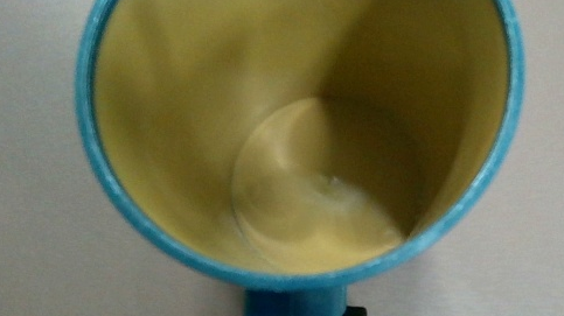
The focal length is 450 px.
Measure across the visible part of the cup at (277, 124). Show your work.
Actual size ≈ 7.7 cm
Edges: (93, 6), (445, 232)
Size in pixels = √((445 − 93)² + (232 − 6)²) = 418 px
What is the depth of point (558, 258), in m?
0.18
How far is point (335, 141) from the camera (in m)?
0.17
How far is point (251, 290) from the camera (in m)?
0.09
